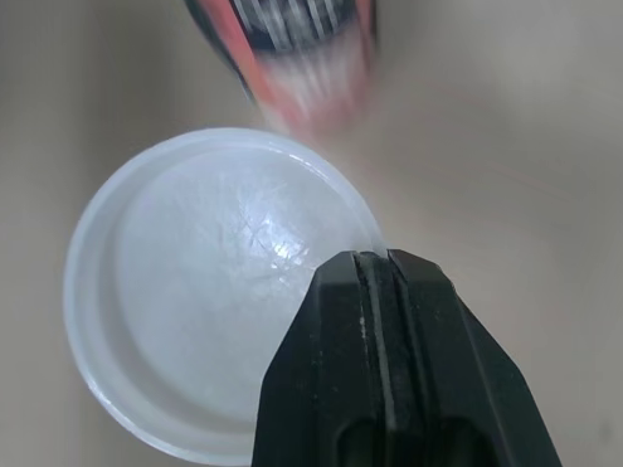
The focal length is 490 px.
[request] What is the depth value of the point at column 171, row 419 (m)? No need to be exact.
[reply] 0.10
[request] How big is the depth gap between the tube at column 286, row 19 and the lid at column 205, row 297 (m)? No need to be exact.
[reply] 0.04
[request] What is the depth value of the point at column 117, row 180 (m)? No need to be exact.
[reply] 0.11
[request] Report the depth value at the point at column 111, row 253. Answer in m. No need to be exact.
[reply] 0.11
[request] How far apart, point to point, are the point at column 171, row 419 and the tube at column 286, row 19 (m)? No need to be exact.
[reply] 0.11
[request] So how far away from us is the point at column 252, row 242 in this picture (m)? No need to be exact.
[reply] 0.11
